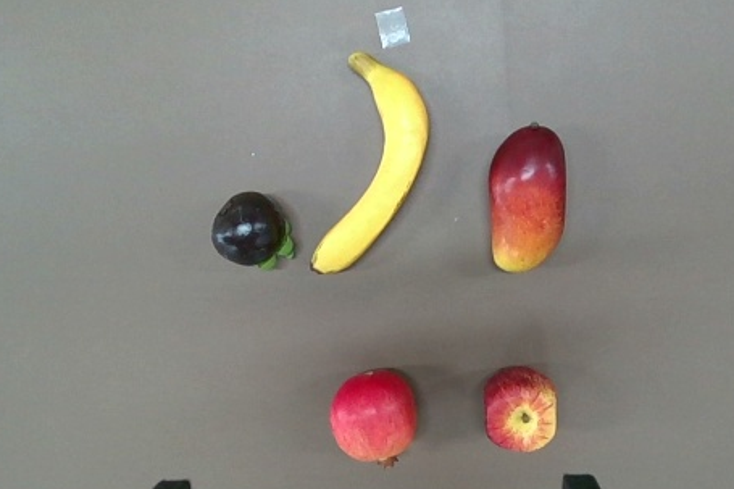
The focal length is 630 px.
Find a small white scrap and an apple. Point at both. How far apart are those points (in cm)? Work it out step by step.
Small white scrap: at (392, 26), depth ≈ 52.5 cm
Apple: at (518, 392), depth ≈ 52.9 cm
Offset in the image plane ≈ 32.7 cm
Depth offset = 52.9 − 52.5 = 0.4 cm
Total distance = √(offset in the image plane² + depth offset²) = √(32.7² + 0.4²) = 32.7 cm
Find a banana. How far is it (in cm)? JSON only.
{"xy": [396, 96], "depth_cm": 51.2}
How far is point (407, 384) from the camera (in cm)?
57.0
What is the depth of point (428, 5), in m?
0.521
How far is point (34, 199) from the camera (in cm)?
57.0
